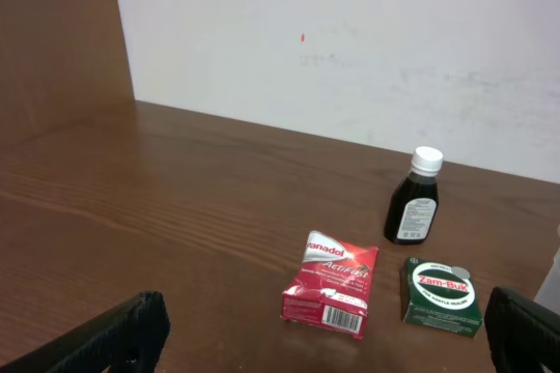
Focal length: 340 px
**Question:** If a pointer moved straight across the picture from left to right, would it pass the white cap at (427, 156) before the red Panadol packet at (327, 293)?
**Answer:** no

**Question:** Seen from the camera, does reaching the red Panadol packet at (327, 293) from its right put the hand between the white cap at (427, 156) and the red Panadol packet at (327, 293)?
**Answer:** yes

